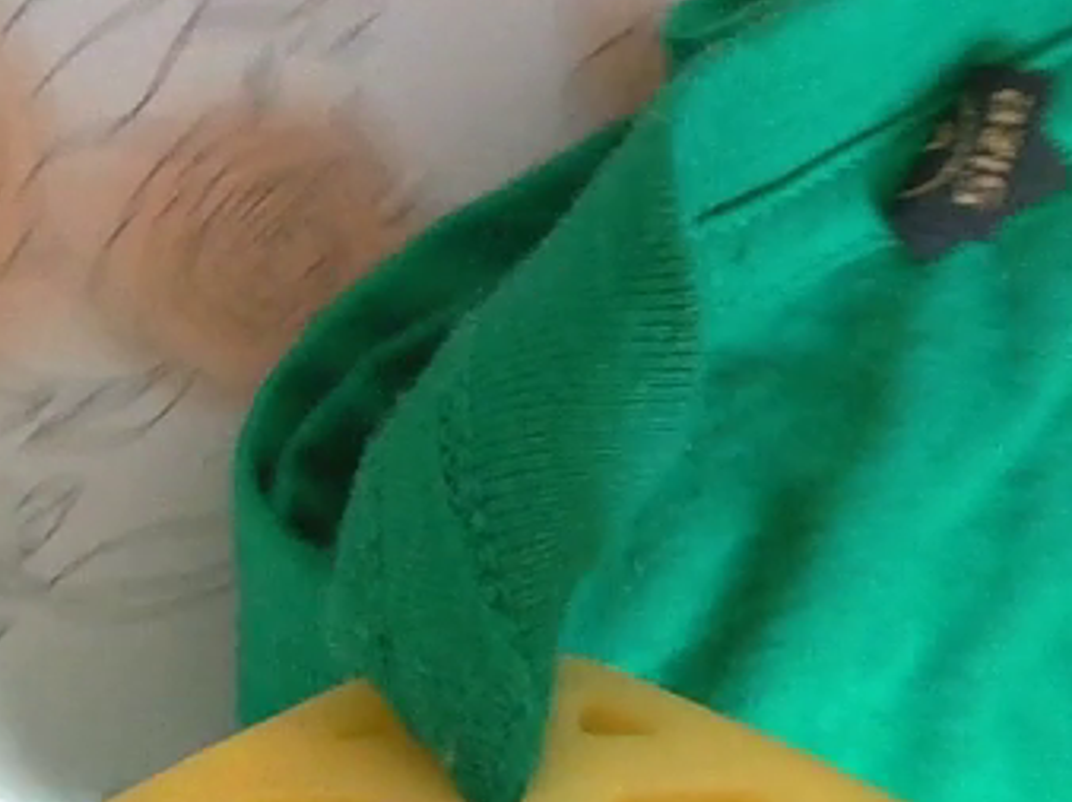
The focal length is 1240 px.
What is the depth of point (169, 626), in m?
0.117
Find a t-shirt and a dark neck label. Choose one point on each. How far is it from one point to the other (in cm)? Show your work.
T-shirt: pixel (965, 486), depth: about 14.7 cm
Dark neck label: pixel (975, 156), depth: about 13.1 cm
Gap in the image plane: about 3.8 cm
Depth gap = 14.7 - 13.1 = 1.6 cm
Straight-line distance = sqrt(gap in the image plane^2 + depth gap^2) = sqrt(3.8^2 + 1.6^2) = 4.1 cm
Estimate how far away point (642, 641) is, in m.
0.133
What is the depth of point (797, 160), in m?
0.129
